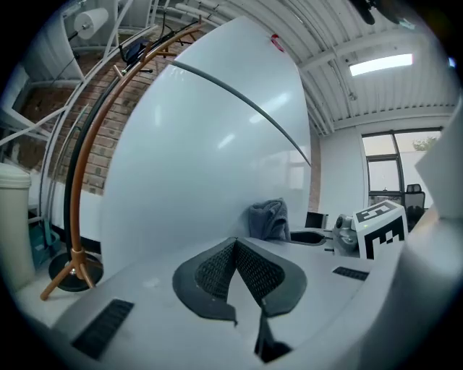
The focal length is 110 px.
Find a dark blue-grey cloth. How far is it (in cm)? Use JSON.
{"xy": [268, 216], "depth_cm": 14.9}
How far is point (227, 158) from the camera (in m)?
0.155
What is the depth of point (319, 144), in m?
2.470
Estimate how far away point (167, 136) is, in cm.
11.1
